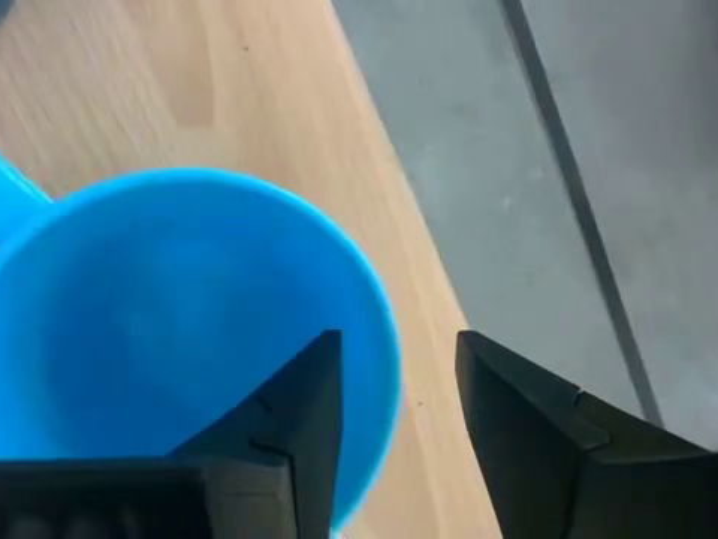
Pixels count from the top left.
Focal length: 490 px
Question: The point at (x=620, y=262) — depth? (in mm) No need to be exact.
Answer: 1633

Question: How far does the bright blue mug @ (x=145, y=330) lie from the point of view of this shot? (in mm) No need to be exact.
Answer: 150

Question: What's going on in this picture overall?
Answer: Two black gripper jaws reach in from the bottom of the view, near the rim of a round, bright blue container. The container sits on a light wood-look surface, with part of another blue shape at the left edge. Beyond the edge of the surface is a grey floor with a dark line running across it.

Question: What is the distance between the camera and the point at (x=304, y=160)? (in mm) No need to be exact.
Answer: 199

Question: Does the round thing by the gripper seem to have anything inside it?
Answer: No, the part of it that can be seen looks empty.

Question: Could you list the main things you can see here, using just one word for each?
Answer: Container, tabletop, floor, gripper

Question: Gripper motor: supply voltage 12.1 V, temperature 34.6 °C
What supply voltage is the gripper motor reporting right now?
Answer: The gripper motor is reporting a supply voltage of 12.1 V.

